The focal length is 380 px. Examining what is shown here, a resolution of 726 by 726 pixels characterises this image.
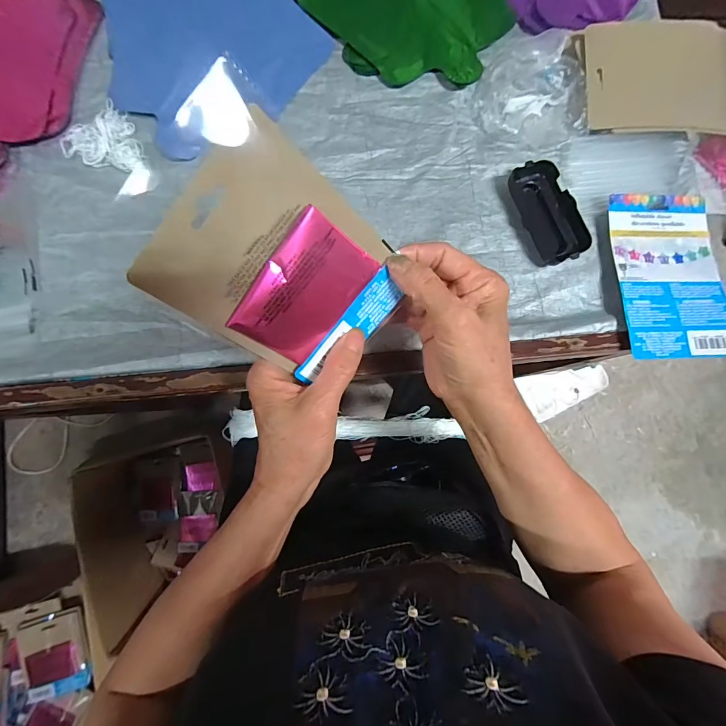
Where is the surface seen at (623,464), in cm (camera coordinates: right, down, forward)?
(77.1, 30.0, 112.7)

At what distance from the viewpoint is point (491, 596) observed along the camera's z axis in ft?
0.822

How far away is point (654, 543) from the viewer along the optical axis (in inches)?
42.79

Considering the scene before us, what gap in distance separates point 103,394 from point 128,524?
26.89 inches

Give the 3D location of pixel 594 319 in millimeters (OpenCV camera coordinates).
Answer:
(246, -46, 405)

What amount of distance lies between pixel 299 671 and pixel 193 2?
635 mm

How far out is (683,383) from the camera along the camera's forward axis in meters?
1.165

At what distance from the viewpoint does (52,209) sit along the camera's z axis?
380mm

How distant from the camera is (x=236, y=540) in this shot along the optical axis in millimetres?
283

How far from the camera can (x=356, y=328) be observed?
0.932ft

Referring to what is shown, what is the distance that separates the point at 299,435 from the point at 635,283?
0.384 metres

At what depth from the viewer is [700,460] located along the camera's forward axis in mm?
1145

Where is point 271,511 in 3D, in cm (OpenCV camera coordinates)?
(-6.6, 10.8, 27.6)

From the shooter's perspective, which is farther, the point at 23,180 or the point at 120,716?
the point at 23,180

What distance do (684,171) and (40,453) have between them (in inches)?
54.74

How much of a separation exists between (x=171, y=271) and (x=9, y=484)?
112.9 cm

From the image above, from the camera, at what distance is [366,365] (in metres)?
0.383

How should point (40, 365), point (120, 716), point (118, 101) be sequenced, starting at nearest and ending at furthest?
point (120, 716) → point (40, 365) → point (118, 101)

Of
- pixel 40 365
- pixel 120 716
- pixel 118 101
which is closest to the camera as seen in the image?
pixel 120 716

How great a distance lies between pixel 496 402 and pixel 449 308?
76 millimetres

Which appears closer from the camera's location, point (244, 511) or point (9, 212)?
point (244, 511)

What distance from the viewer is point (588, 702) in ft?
0.629

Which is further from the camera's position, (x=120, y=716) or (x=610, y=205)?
(x=610, y=205)
